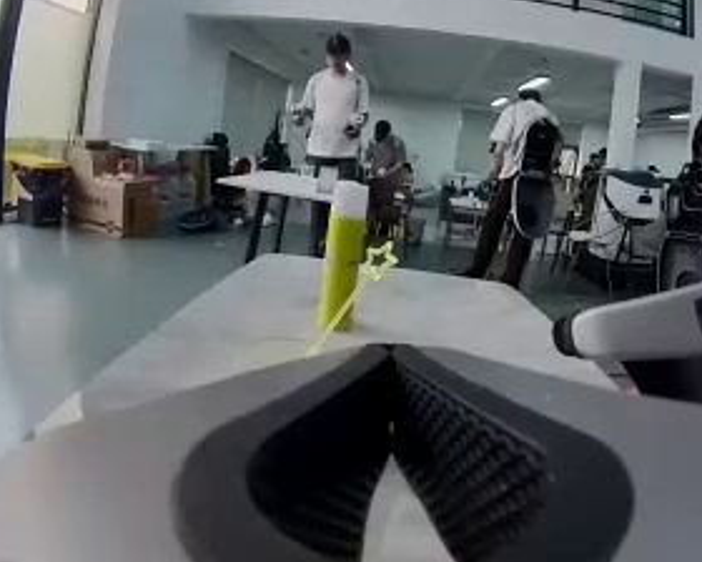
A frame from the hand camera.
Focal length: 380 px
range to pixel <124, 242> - 295.9 centimetres.
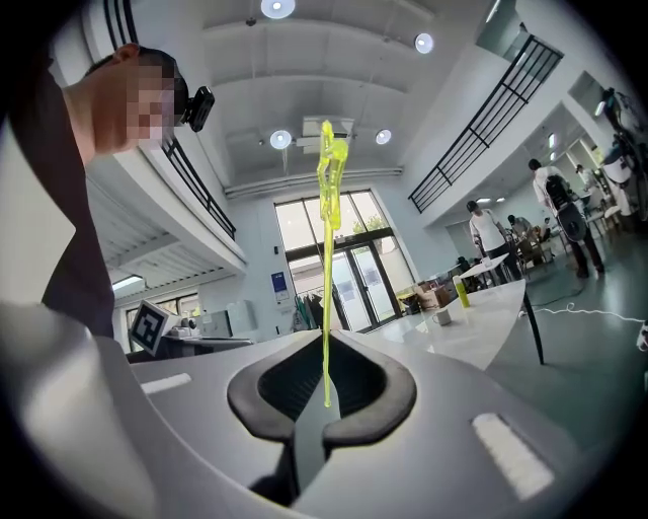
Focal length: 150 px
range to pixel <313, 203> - 480.8 centimetres.
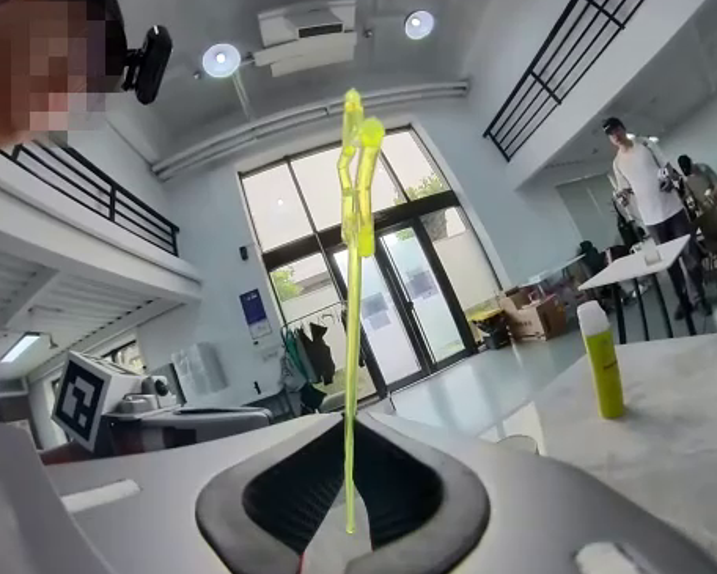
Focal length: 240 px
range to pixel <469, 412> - 193.6 centimetres.
